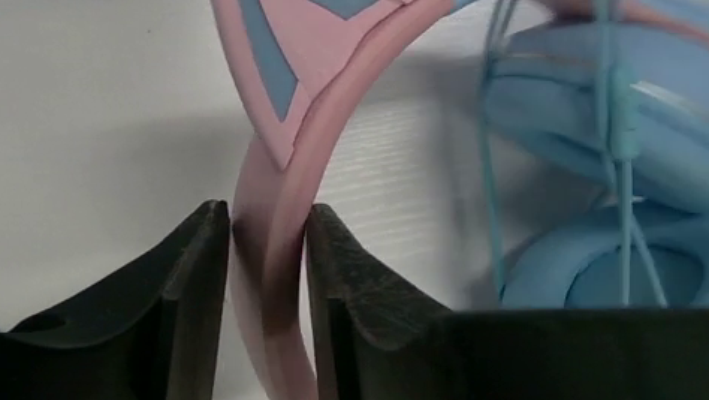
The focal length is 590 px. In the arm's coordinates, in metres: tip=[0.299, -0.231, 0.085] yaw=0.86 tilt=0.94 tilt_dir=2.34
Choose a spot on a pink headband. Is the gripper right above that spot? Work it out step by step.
Pink headband: at (320, 102)
Spot straight below the gripper: (264, 213)
Error right in the image ≈ 0.010 m
Error up in the image ≈ 0.025 m
Image right, in the arm's axes = (cos(yaw), sin(yaw)) = (cos(0.86), sin(0.86)) = (0.652, 0.758)
Image up, in the arm's axes = (-sin(yaw), cos(yaw)) = (-0.758, 0.652)
Move = error right * image right + error up * image up = 0.010 * (0.652, 0.758) + 0.025 * (-0.758, 0.652) = (-0.012, 0.024) m
Target = tip + move = (0.299, -0.231) + (-0.012, 0.024) = (0.287, -0.207) m
Distance to move = sqrt((-0.012)^2 + 0.024^2) = 0.027 m
Lined up (within 0.02 m)? 0.027 >= 0.02, so no
